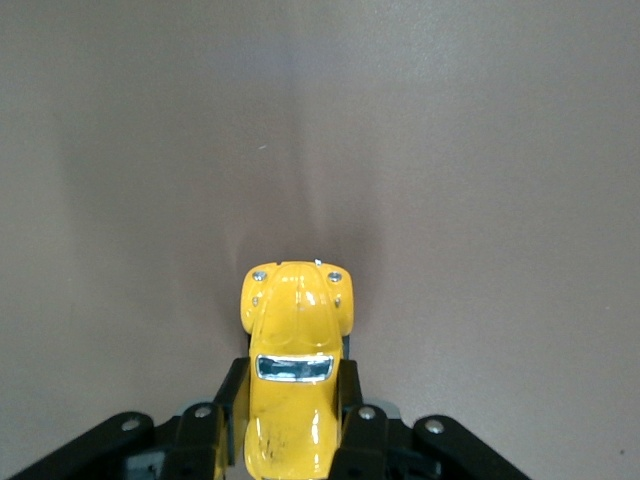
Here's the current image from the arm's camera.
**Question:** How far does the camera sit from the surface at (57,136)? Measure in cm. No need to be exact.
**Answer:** Estimated at 17 cm.

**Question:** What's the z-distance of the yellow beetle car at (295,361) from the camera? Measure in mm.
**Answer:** The depth is 146 mm.

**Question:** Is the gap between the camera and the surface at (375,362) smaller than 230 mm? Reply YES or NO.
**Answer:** YES.

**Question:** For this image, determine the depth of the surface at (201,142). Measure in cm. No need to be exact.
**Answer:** Maybe 17 cm.

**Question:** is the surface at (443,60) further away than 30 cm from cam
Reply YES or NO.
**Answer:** NO.

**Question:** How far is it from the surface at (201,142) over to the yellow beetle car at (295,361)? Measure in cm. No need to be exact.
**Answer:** Looks like 10 cm.

